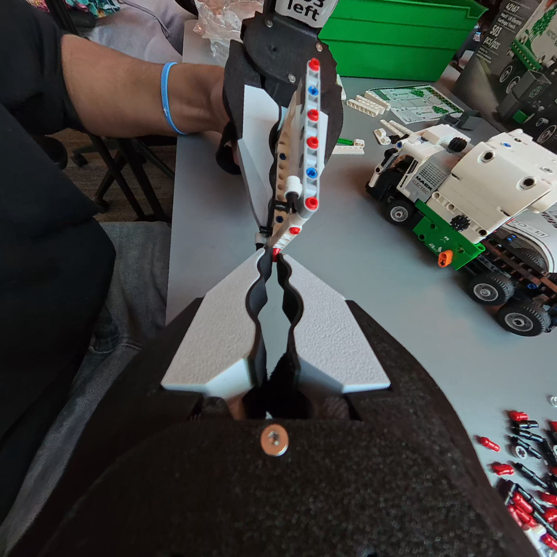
> the surface at (91, 115) or the surface at (295, 246) nearer to camera
the surface at (295, 246)
> If I'm looking through this camera, how far away is the surface at (30, 83)?
0.242 meters
> How far would I have to move to get from the surface at (493, 399) to the surface at (457, 45) in a straight line?
0.584 meters
> Which has the larger depth value, the surface at (493, 399) or the surface at (454, 300)?
the surface at (454, 300)
> How far from the camera would you say the surface at (495, 23) is?
0.374 meters
> Could you estimate how far the surface at (457, 45) is from the camera?
0.418 meters
